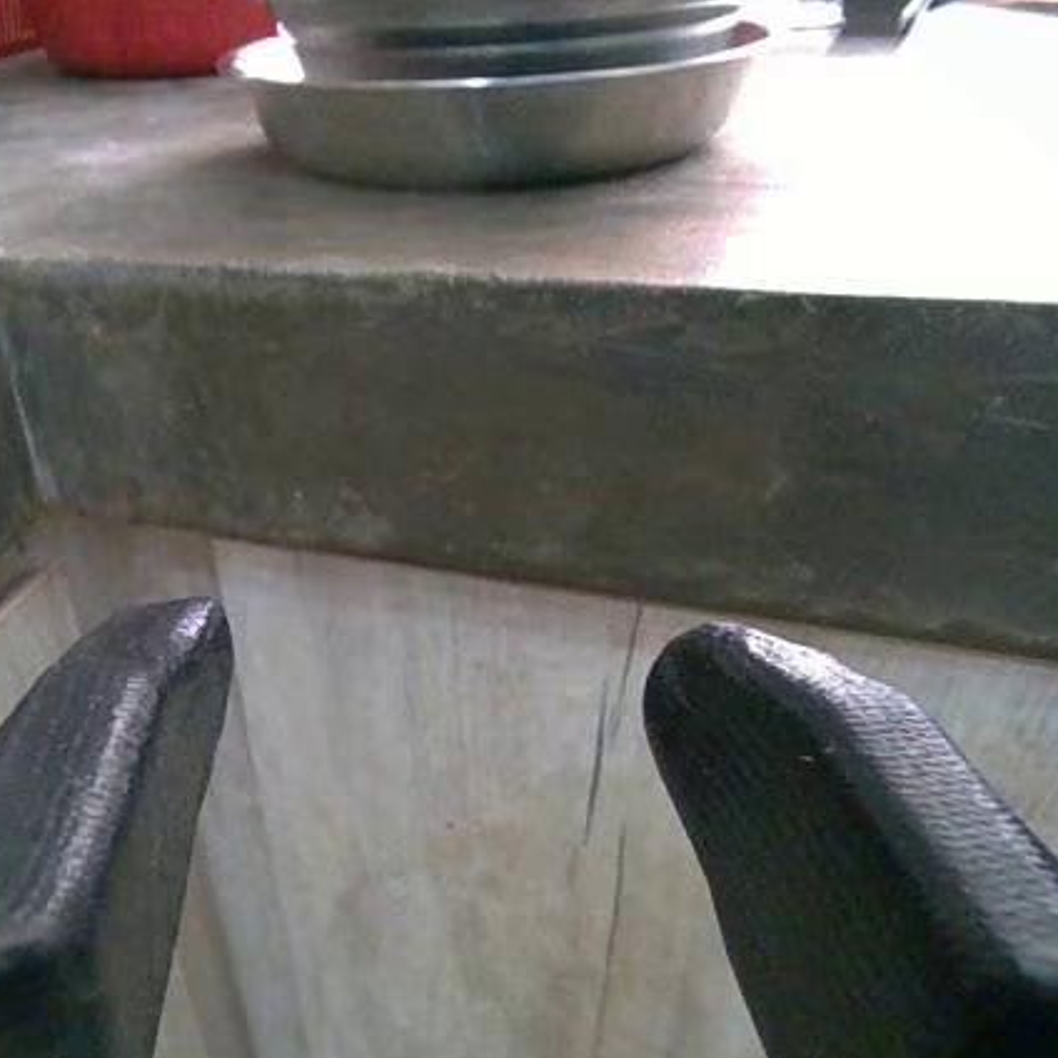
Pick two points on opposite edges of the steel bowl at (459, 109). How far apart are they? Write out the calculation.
Real size ≈ 13.8 cm
Endpoints: (257, 116), (736, 101)
Apparent size = √((736 − 257)² + (116 − 101)²) = 479 px
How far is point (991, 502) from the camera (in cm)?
20.4
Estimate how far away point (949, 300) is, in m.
0.19
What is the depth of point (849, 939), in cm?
6.8
